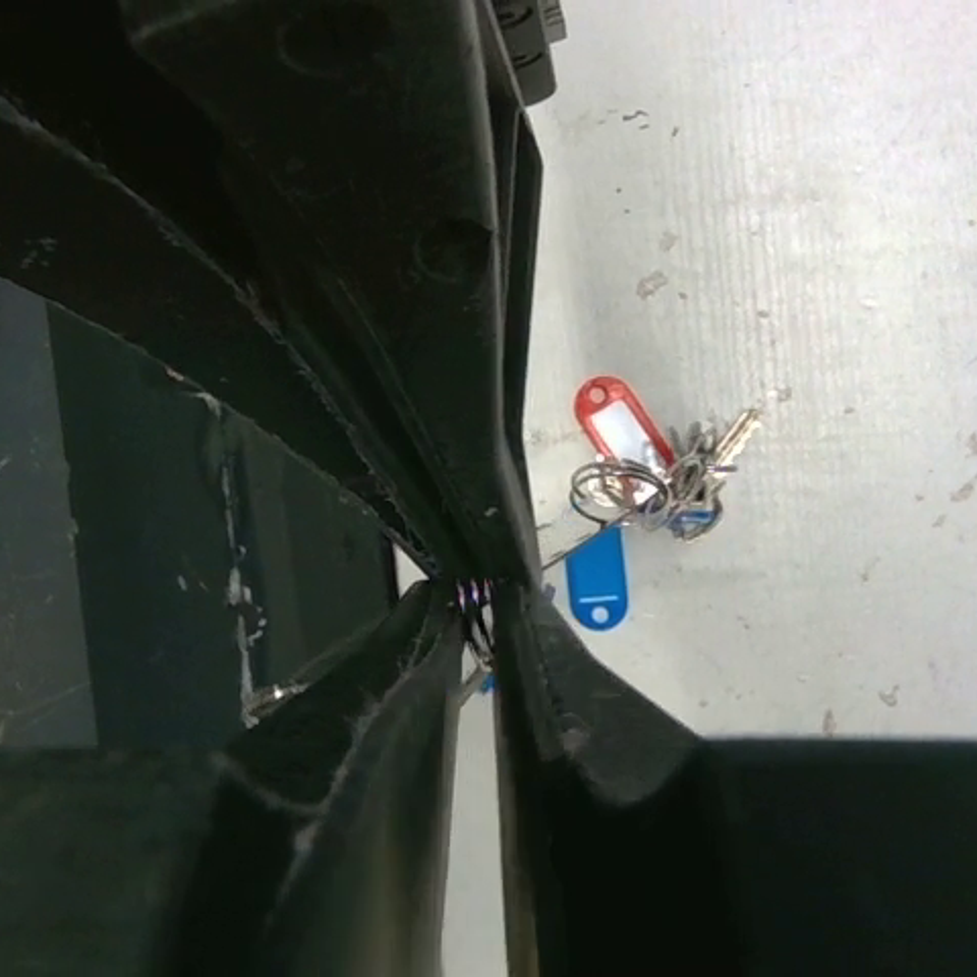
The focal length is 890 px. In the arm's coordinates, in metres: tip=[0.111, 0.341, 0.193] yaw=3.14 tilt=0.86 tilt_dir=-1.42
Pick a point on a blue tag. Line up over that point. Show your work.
Blue tag: pixel (597, 589)
Where the gripper would land: (569, 521)
Offset right in the image ≈ 0.010 m
Offset up in the image ≈ -0.026 m
Image right, in the arm's axes = (cos(yaw), sin(yaw)) = (cos(3.14), sin(3.14)) = (-1.000, 0.002)
Image up, in the arm's axes = (-sin(yaw), cos(yaw)) = (-0.002, -1.000)
Move = offset right × image right + offset up × image up = 0.010 × (-1.000, 0.002) + (-0.026) × (-0.002, -1.000) = (-0.010, 0.026) m
Goal = tip + move = (0.111, 0.341) + (-0.010, 0.026) = (0.101, 0.367) m
Length of the move = √((-0.010)² + 0.026²) = 0.028 m
Lined up to begin with (within 0.02 m)? 0.028 ≥ 0.02, so no
